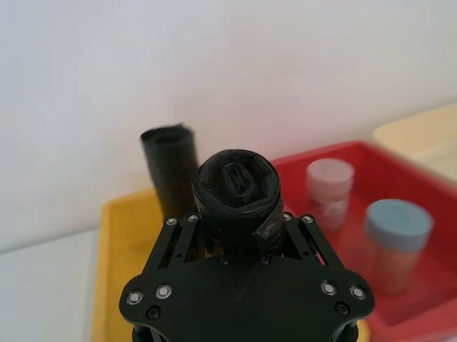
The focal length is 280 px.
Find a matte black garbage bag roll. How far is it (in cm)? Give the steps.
Position in the image: (235, 184)
Edges: (196, 201), (281, 201)
Span in pixels = 281 − 196 = 85 px
Actual span ≈ 4.1 cm
Distance from the camera = focal length × actual span / span in pixels = 280 × 4.1 / 85 = 13.5 cm
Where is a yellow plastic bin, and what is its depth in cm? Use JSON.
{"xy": [132, 220], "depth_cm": 37.0}
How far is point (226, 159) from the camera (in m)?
0.14
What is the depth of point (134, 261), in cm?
35.1
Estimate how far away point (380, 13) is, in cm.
41.5
